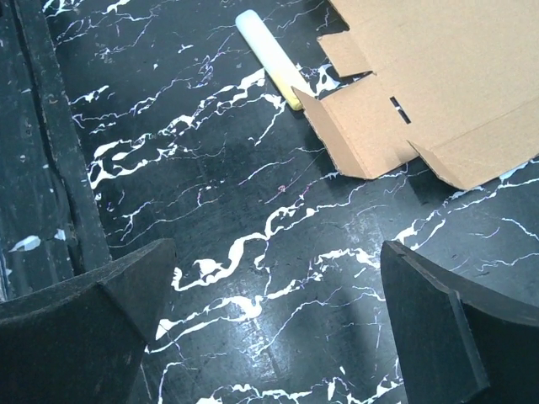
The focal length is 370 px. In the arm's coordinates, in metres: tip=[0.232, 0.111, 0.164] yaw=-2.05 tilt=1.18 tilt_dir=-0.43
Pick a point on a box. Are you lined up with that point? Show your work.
Box: pixel (499, 75)
Spot straight below the gripper: (304, 283)
Offset right in the image: about 0.175 m
Offset up in the image: about 0.173 m
Image right, in the arm's axes = (cos(yaw), sin(yaw)) = (cos(-2.05), sin(-2.05)) = (-0.461, -0.887)
Image up, in the arm's axes = (-sin(yaw), cos(yaw)) = (0.887, -0.461)
Move = offset right * image right + offset up * image up = 0.175 * (-0.461, -0.887) + 0.173 * (0.887, -0.461) = (0.073, -0.235) m
Target = tip + move = (0.232, 0.111) + (0.073, -0.235) = (0.305, -0.124) m
Distance to move = sqrt(0.073^2 + (-0.235)^2) = 0.246 m
Lined up (within 0.02 m)? 0.246 >= 0.02, so no
